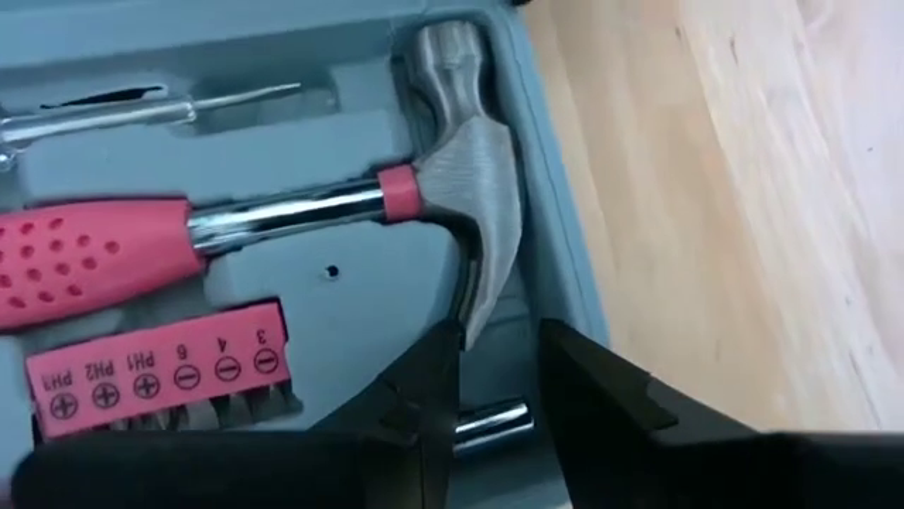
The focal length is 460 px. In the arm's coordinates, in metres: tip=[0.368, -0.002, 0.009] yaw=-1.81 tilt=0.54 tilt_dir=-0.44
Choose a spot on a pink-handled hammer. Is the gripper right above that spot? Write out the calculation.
Pink-handled hammer: at (213, 228)
Going straight down, the gripper lands at: (497, 334)
Gap right in the image ≈ -0.064 m
Gap up in the image ≈ 0.022 m
Image right, in the arm's axes = (cos(yaw), sin(yaw)) = (cos(-1.81), sin(-1.81)) = (-0.237, -0.972)
Image up, in the arm's axes = (-sin(yaw), cos(yaw)) = (0.972, -0.237)
Move = gap right × image right + gap up × image up = -0.064 × (-0.237, -0.972) + 0.022 × (0.972, -0.237) = (0.037, 0.057) m
Goal = tip + move = (0.368, -0.002) + (0.037, 0.057) = (0.405, 0.055) m
Distance to move = √(0.037² + 0.057²) = 0.068 m
Lined up (within 0.02 m)? 0.068 ≥ 0.02, so no
